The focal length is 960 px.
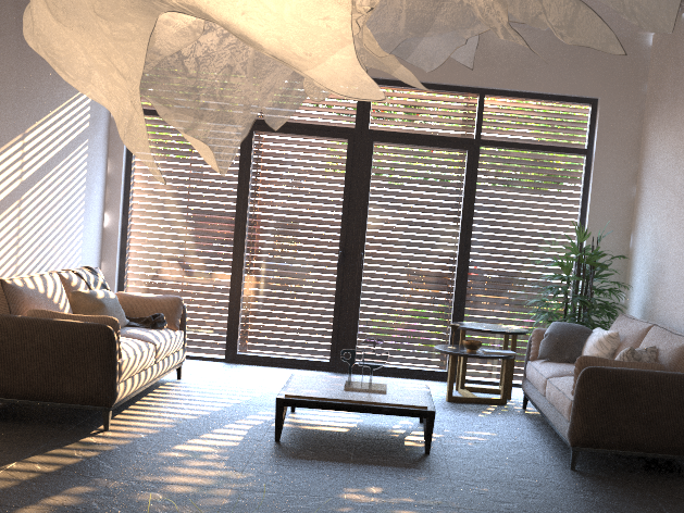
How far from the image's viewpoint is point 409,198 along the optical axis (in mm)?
9592

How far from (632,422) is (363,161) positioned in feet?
14.3

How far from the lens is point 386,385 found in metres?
6.89

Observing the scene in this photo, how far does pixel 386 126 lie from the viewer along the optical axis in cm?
958

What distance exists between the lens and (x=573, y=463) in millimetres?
6092

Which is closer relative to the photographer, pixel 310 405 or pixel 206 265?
pixel 310 405

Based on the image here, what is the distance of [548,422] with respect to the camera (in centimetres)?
699

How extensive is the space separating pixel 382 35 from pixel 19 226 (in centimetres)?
648

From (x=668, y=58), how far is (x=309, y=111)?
11.2 feet

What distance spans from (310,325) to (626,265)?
10.5 ft

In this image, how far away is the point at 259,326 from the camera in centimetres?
969

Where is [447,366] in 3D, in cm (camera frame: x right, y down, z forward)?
(105, 110, 953)

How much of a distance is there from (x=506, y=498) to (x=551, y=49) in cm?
536

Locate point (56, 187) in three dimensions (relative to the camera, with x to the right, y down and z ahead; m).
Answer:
(-2.35, -0.56, 8.13)

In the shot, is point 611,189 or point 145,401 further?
point 611,189

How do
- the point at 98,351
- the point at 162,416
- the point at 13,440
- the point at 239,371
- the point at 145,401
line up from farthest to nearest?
the point at 239,371
the point at 145,401
the point at 162,416
the point at 98,351
the point at 13,440

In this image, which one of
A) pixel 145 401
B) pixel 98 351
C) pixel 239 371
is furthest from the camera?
pixel 239 371

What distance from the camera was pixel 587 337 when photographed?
782 centimetres

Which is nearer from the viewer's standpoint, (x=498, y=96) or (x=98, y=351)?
(x=98, y=351)

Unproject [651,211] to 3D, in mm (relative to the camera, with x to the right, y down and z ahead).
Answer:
(2822, -413, 8668)

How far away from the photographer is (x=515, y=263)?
9.55m

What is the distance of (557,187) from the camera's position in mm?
9519

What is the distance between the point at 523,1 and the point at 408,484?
4587mm
